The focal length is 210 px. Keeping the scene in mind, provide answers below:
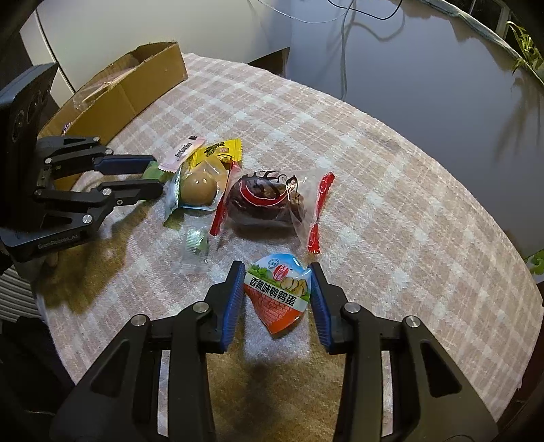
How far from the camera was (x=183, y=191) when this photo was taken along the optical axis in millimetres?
139

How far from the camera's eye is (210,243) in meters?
0.137

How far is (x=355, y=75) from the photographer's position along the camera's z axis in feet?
1.583

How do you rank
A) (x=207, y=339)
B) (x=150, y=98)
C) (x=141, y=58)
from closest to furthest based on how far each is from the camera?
(x=207, y=339) → (x=150, y=98) → (x=141, y=58)

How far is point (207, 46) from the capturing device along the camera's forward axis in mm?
361

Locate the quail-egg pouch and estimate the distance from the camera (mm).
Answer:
(281, 294), 104 mm

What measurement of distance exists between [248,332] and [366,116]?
0.219m

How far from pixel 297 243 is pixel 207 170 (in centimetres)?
8.4

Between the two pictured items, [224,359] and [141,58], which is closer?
[224,359]

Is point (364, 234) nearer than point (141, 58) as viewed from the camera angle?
Yes

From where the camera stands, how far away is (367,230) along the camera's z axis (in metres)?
0.135

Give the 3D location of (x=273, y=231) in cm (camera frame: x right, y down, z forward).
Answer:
(0.0, 1.1, 13.8)

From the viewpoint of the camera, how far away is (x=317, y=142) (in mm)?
169

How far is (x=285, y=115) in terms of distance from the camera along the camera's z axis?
18.6 cm

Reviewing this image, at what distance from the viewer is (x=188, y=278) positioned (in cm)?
12.7

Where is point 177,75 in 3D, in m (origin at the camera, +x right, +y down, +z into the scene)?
(-0.136, -0.196, 0.225)

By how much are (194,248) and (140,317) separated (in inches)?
2.94

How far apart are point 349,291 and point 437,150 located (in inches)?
23.12
